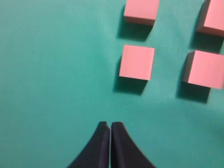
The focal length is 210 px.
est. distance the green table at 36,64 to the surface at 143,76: 0.12m
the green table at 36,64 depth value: 0.24m
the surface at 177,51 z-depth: 0.22m
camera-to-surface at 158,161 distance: 0.23m
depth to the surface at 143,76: 0.20m
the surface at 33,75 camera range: 0.24m
